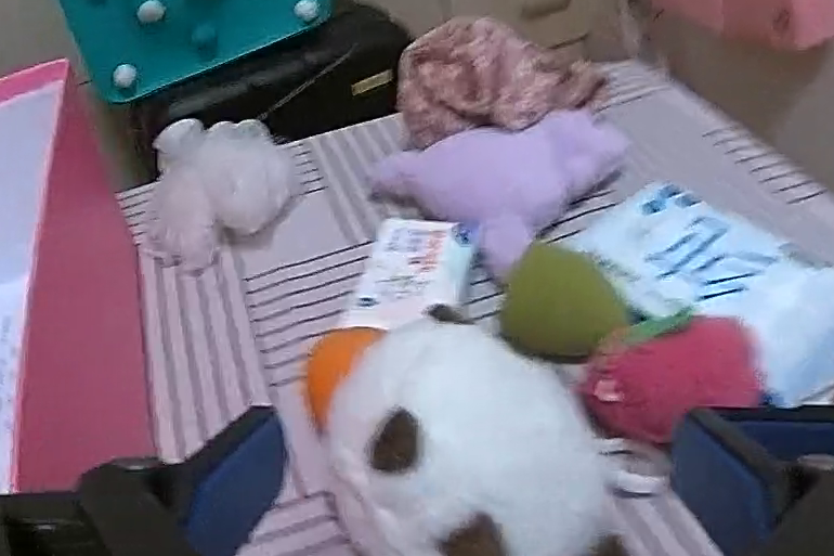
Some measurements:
Question: If an object at the centre and the pale fluffy toy were listed from right to left, would the pale fluffy toy be listed before or after the centre object?
Answer: after

Question: If a cursor that belongs on the pink fluffy ball sat on the small tissue pack at column 416, row 269 instead, which way would it be off, right or left?
Answer: left

Question: After rotating the image 360 degrees, is the green plush at column 562, row 301 on the left or right of the pale fluffy toy?
Answer: right

Question: Which of the purple plush at column 503, row 177 or the pink fluffy ball could be slid right, as the camera sees it, without getting any closer to the other?
Answer: the pink fluffy ball

Question: In a left-right flipped copy of this picture, which side would the purple plush at column 503, row 177 be on relative to the blue wipes pack at column 746, row 269, left or right?
Answer: right

Question: Suppose the image is a map with north at the top. Is the blue wipes pack at column 746, row 269 north of the purple plush at column 503, row 177?
Answer: no

